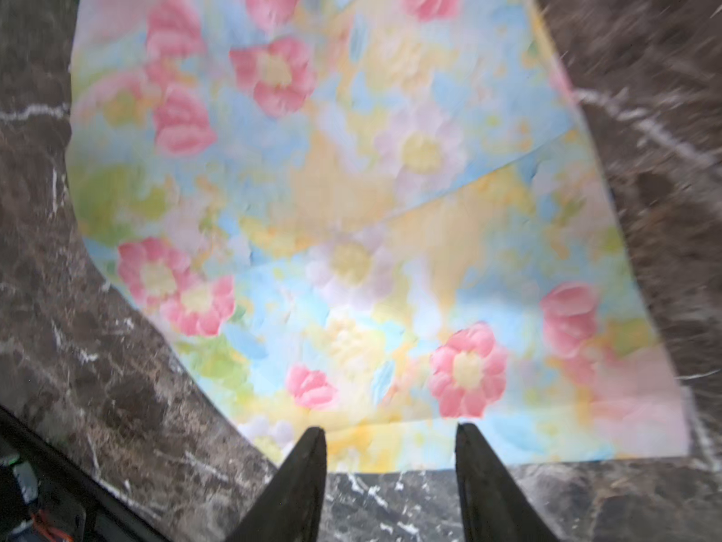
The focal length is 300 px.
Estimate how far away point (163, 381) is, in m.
0.260
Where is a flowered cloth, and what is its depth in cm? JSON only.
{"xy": [342, 204], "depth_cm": 17.7}
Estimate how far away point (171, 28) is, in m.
0.156
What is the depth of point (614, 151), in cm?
15.5
